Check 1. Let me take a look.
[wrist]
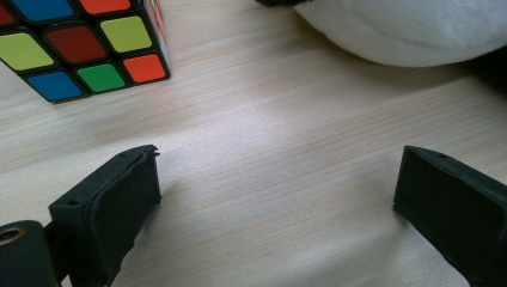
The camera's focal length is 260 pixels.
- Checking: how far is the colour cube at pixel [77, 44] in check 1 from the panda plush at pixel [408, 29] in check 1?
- About 11.8 cm.
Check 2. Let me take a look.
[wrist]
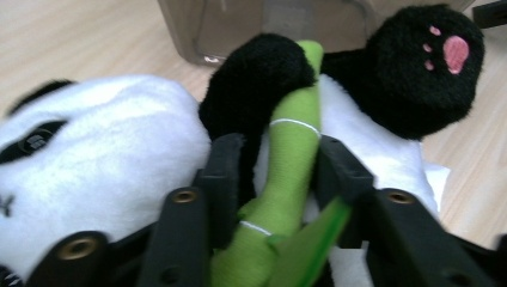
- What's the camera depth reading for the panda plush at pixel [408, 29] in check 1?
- It's about 8.2 cm away.
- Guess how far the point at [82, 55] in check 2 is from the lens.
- About 22.5 cm from the camera.
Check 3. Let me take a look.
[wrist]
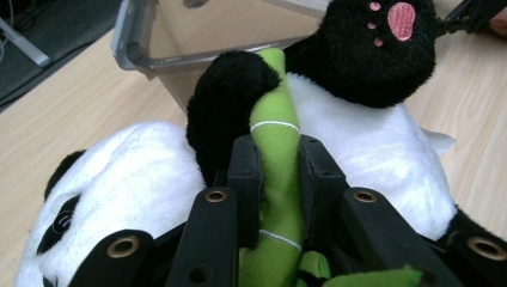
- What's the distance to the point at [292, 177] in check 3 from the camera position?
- I'd say 9.4 cm.
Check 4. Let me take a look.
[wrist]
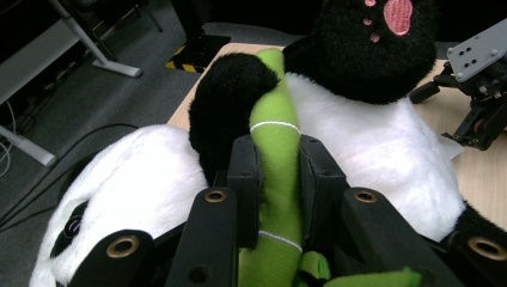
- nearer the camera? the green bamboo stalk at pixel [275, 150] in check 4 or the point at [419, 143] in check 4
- The green bamboo stalk at pixel [275, 150] in check 4 is closest.
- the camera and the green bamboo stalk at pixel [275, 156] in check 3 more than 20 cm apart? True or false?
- False
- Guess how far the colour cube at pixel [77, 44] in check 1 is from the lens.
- 9.8 cm or so.
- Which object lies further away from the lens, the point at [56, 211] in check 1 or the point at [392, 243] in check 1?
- The point at [392, 243] in check 1 is the farther one.
